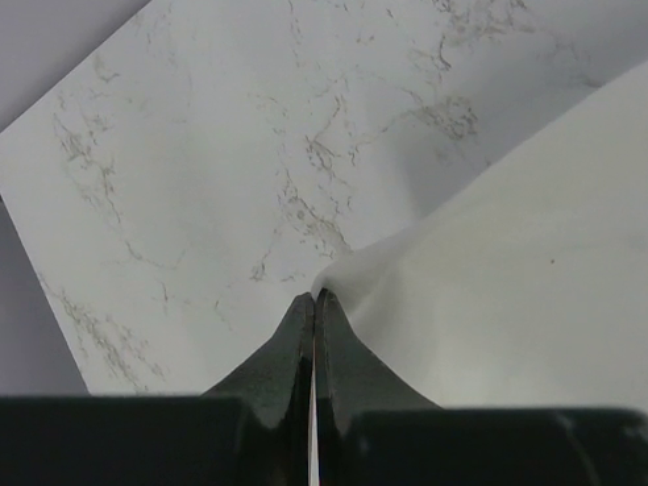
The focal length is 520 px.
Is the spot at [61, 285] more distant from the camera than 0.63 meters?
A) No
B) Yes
A)

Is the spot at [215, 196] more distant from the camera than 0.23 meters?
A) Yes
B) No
A)

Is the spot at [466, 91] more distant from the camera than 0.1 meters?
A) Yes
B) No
A)

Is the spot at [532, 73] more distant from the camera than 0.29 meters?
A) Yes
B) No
B)

